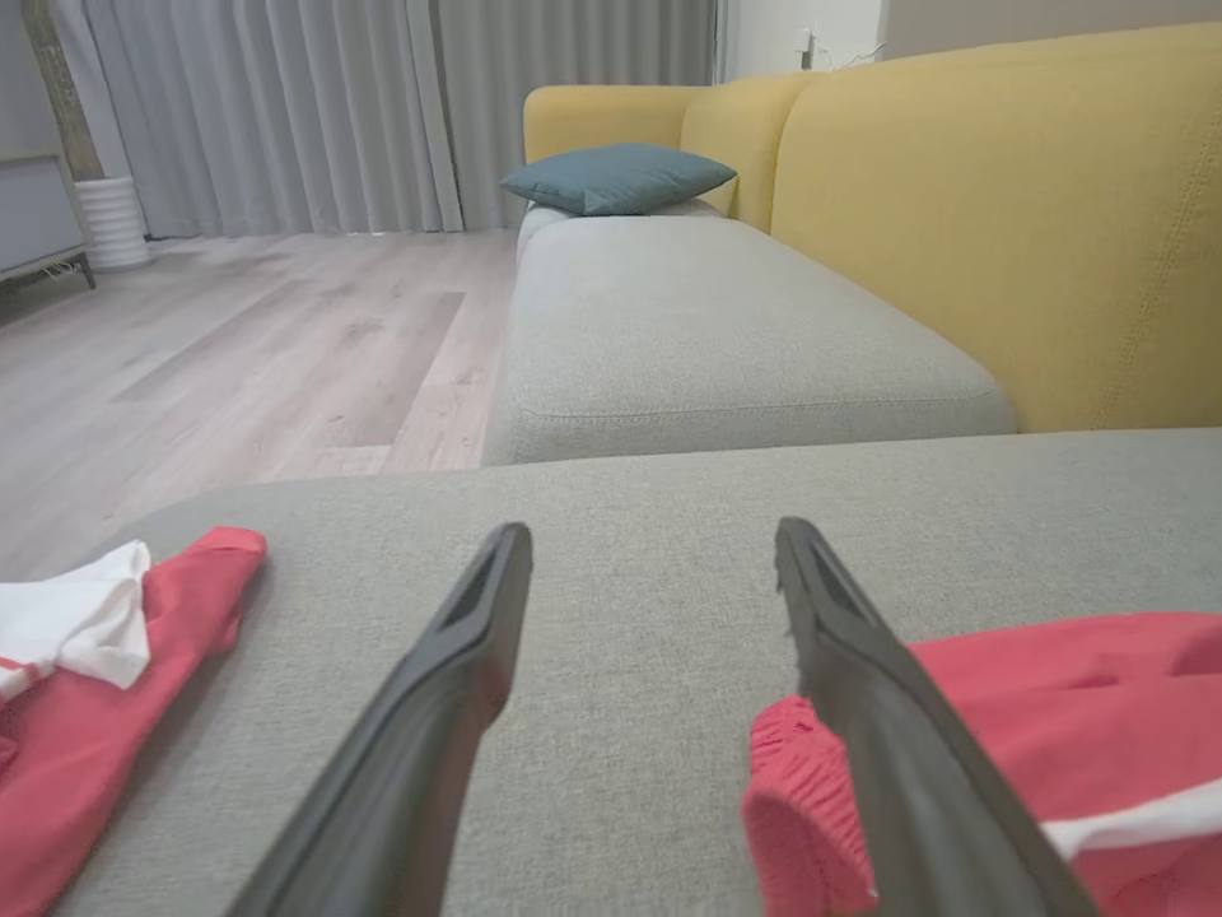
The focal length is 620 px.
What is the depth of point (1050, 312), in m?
0.654
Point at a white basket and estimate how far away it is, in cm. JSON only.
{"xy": [110, 205], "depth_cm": 251.3}
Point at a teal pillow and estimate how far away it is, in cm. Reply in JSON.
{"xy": [619, 180], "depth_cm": 156.6}
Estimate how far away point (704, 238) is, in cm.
123.8
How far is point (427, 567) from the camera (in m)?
0.326
